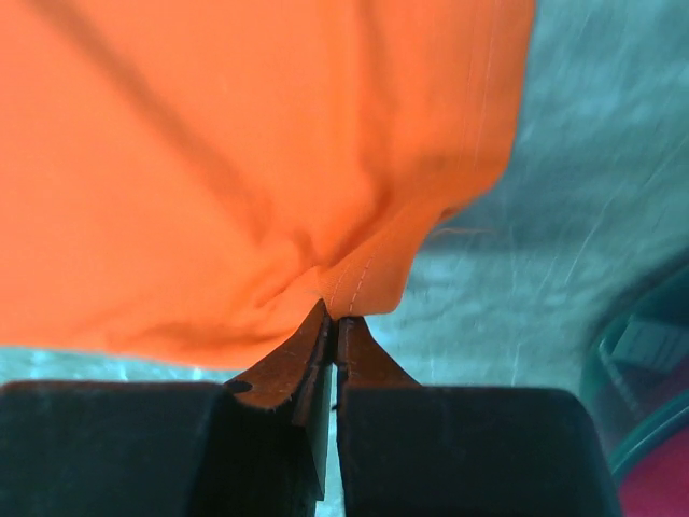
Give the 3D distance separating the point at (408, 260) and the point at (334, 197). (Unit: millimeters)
39 millimeters
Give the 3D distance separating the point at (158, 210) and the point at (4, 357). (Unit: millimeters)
133 millimeters
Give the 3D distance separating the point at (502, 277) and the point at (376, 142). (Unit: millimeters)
85 millimeters
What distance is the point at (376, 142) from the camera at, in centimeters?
16.0 centimeters
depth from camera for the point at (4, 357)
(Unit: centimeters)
22.1 centimeters
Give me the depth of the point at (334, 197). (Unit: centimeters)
17.1 centimeters
